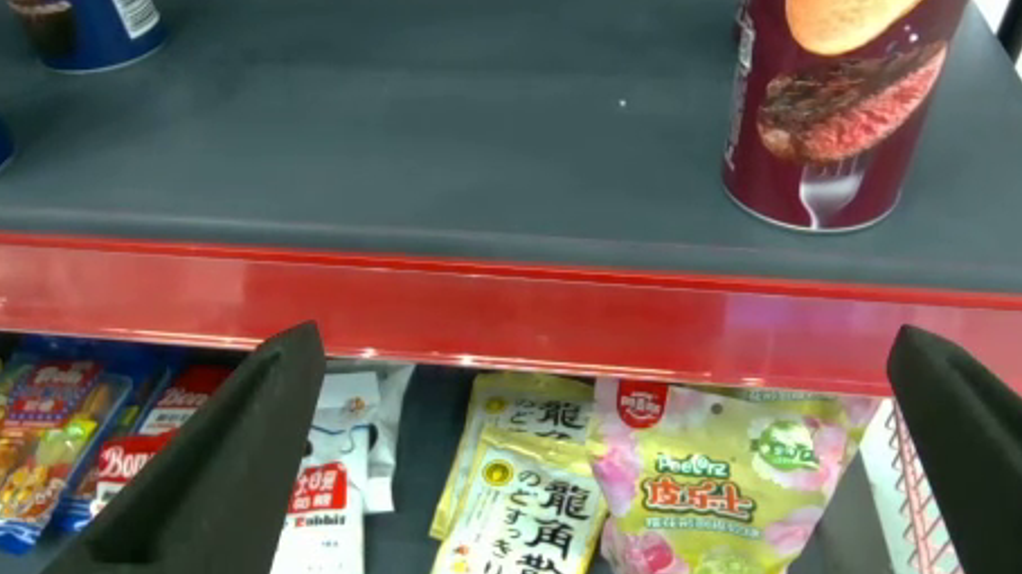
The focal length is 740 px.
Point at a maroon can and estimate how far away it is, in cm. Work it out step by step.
Pixel: (843, 82)
Endpoints: (738, 82), (926, 103)
Span in pixels = √((926 − 738)² + (103 − 82)²) = 189 px
True span ≈ 5.9 cm
Distance from the camera = focal length × true span ÷ span in pixels = 740 × 5.9 ÷ 189 = 23.1 cm
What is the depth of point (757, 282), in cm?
25.8
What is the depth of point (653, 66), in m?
0.359
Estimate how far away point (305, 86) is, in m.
0.358
